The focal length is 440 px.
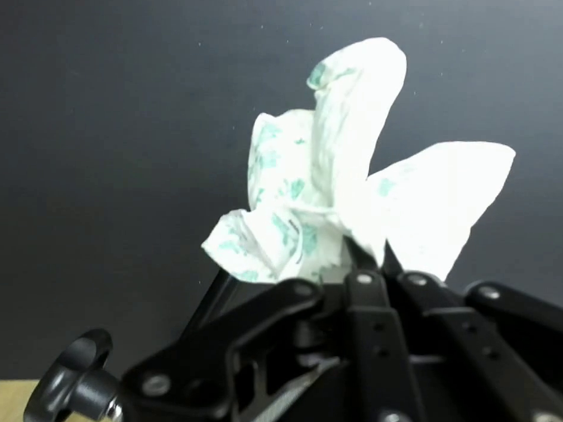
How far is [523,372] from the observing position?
0.081m

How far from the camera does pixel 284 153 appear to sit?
17.0 centimetres

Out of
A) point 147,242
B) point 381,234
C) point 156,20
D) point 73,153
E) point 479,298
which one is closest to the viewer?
point 479,298

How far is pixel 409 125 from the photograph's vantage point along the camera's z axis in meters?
0.483

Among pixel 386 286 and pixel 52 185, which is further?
pixel 52 185

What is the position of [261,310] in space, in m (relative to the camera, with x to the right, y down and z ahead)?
(-0.005, 0.025, 0.109)

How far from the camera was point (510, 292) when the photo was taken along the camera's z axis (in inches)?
4.65

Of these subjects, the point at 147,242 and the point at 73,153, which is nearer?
the point at 73,153

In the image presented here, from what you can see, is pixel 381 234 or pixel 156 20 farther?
pixel 156 20

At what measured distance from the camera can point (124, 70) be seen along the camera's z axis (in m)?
0.450

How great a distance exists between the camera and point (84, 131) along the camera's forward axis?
0.463 meters

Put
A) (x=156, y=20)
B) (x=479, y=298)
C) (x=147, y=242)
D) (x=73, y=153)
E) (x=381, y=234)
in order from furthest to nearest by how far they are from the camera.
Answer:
(x=147, y=242) → (x=73, y=153) → (x=156, y=20) → (x=381, y=234) → (x=479, y=298)

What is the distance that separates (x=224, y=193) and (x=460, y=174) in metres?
0.350

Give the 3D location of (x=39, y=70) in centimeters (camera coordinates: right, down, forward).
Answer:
(-24.3, -14.1, 44.5)

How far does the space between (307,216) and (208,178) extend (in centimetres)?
33.3

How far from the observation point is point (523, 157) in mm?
501

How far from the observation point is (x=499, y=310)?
0.113 meters

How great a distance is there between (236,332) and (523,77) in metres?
0.498

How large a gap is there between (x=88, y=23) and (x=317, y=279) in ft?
1.308

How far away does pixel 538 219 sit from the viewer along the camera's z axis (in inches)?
20.58

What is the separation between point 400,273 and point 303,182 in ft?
0.177

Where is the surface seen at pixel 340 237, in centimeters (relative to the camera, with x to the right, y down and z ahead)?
(2.2, 1.0, 16.2)

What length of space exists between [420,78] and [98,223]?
0.386 meters
